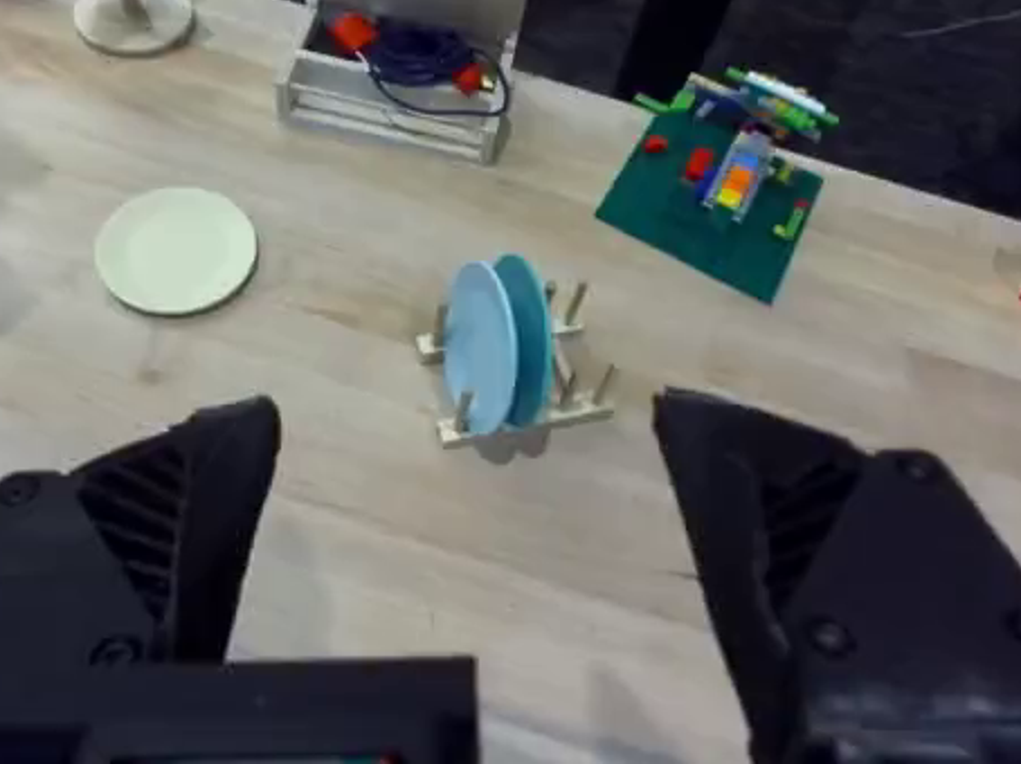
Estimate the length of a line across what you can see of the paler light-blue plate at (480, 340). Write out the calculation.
Physical size ≈ 11.0 cm
Edge pixels: (480, 264), (480, 434)
Size in pixels = 434 − 264 = 170 px
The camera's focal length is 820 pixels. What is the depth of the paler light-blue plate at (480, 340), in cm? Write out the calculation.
Depth = focal length × physical size ÷ size in pixels = 820 × 11.0 ÷ 170 = 53.1 cm
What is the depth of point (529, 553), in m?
0.538
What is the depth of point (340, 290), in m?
0.620
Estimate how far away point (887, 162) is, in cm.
201.6
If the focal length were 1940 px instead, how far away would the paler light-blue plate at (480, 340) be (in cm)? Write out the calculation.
Depth = focal length × physical size ÷ size in pixels = 1940 × 11.0 ÷ 170 = 125.5 cm
